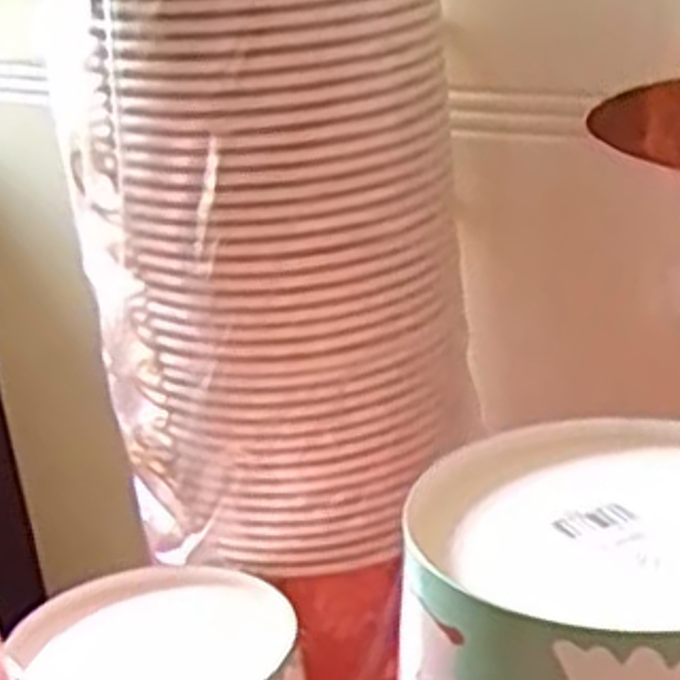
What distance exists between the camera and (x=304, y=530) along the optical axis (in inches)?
24.32

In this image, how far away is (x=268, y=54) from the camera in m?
0.549

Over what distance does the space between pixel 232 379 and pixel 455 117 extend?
18.1 cm

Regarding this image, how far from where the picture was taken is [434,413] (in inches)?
25.38

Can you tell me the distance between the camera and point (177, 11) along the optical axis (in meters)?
0.547

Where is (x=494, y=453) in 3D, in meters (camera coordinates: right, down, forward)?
(0.050, 0.037, 0.417)

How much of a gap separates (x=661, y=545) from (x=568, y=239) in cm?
37.6

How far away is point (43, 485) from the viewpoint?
1341 mm

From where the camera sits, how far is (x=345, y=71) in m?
0.564

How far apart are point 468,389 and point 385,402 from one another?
0.074 m

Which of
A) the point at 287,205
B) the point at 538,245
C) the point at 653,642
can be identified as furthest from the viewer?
the point at 538,245

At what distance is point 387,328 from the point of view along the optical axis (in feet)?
1.966

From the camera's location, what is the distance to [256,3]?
542 millimetres

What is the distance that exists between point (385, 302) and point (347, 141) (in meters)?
0.076

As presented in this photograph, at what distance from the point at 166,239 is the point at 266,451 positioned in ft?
0.352

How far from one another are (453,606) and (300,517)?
10.87 inches

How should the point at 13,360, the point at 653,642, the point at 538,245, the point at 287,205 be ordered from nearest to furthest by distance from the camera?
the point at 653,642
the point at 287,205
the point at 538,245
the point at 13,360

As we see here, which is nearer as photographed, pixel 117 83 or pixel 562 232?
pixel 117 83

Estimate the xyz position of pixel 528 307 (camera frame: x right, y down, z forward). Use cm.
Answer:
(10.6, -1.9, 72.5)

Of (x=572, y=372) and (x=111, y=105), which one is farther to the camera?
(x=572, y=372)

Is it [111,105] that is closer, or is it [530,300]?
[111,105]

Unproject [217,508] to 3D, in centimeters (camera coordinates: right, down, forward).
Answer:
(-5.8, 8.0, 61.0)

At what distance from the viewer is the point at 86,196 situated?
0.609 metres
